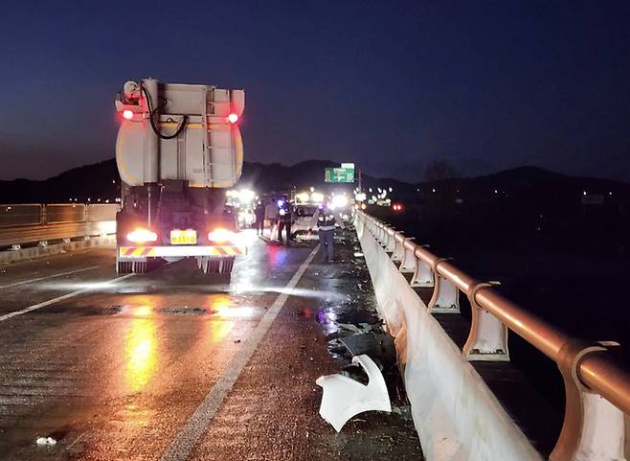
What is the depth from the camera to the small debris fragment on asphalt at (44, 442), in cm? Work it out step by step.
Edges: (35, 441), (56, 441)
True size across the line of sight ≈ 16.4 cm
Size in pixels = 56 - 35 = 21 px
Focal length ≈ 640 px
Depth = focal length · true size / size in pixels = 640 · 16.4 / 21 = 499.8 cm
